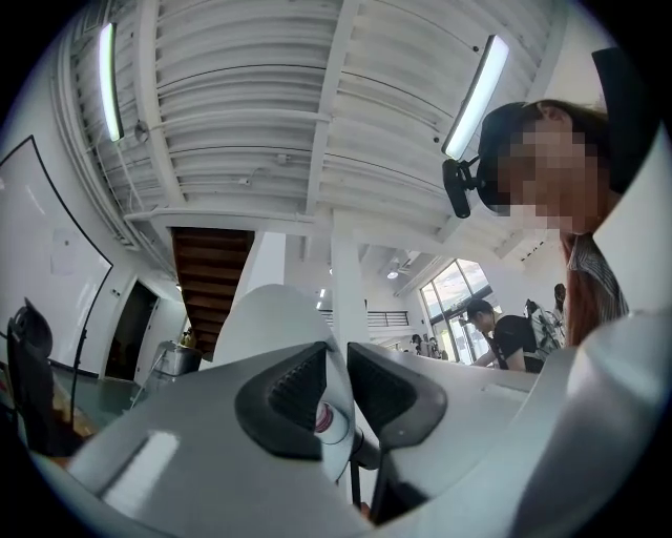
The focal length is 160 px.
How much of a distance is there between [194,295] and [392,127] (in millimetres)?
3447

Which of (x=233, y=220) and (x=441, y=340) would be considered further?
(x=441, y=340)

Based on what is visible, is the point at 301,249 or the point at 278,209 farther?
the point at 301,249

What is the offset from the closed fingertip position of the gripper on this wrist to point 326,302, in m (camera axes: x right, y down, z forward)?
(-0.459, 1.744, 7.848)

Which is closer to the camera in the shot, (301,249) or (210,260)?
(210,260)

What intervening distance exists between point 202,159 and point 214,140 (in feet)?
0.903

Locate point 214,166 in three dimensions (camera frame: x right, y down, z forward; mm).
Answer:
(-1256, -1053, 1257)

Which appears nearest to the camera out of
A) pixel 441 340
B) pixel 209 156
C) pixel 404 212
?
pixel 209 156

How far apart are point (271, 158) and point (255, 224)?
0.724 m

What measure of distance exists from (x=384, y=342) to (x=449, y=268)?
502.2 centimetres

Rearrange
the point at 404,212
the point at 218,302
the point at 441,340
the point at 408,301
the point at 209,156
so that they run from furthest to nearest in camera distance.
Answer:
the point at 408,301
the point at 441,340
the point at 218,302
the point at 404,212
the point at 209,156

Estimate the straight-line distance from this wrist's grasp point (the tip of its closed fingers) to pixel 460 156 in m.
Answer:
1.668

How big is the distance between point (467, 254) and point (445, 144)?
2.100m

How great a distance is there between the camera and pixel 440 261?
643.9cm

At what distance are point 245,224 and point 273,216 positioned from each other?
14.46 inches

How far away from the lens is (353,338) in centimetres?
100.8

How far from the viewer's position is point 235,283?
7.124 feet

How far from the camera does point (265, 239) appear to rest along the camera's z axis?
1.742m

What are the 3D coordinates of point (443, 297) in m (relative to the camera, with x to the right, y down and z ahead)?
(5.213, 1.486, 6.666)

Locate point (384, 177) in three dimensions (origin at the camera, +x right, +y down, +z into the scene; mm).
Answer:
(521, -940, 1486)

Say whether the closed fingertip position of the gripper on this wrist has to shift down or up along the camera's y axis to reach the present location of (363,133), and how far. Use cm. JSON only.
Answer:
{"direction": "up", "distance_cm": 123.0}

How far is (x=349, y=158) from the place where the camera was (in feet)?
4.377

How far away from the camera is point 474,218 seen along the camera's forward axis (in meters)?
1.832

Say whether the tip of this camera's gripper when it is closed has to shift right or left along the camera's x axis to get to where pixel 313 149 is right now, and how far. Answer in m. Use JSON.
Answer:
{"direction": "left", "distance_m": 0.182}

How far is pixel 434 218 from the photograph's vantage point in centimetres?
192.9

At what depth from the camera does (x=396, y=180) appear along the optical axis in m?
1.508

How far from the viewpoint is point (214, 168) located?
127.4cm
